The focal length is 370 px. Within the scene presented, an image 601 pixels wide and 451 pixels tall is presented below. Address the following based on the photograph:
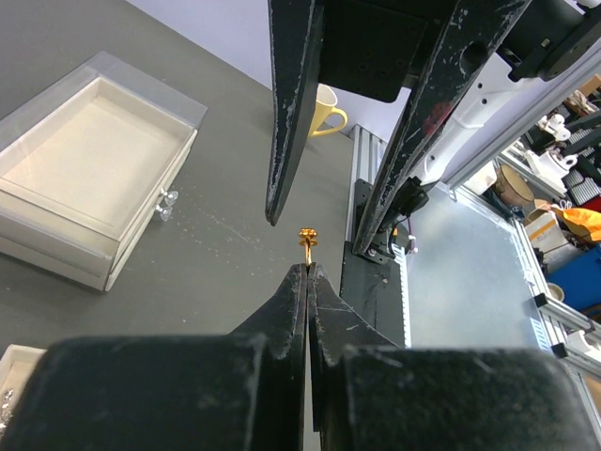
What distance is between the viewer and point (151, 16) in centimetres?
72.4

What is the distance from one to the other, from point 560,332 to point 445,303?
14.57 inches

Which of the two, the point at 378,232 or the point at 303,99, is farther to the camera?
the point at 378,232

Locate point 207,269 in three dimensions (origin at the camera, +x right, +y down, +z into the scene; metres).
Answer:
(-0.121, 0.053, 0.451)

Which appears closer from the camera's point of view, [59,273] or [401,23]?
[401,23]

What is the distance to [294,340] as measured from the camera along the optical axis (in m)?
0.075

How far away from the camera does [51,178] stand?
1.179 feet

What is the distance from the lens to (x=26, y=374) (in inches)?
11.81

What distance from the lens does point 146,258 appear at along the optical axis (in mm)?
419

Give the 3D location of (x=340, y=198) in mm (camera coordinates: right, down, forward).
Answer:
(66, -51, 686)

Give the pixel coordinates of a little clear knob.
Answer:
[166, 199]

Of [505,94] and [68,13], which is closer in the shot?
[505,94]

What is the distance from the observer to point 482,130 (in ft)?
2.863

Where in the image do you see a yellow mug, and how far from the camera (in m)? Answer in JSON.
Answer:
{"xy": [331, 105], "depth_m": 0.661}

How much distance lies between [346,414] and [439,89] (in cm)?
11.8

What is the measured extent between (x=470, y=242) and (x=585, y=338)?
1.105ft

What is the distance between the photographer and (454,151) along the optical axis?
0.510 metres

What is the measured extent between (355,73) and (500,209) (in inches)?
40.40

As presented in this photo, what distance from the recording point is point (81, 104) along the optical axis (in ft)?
1.394
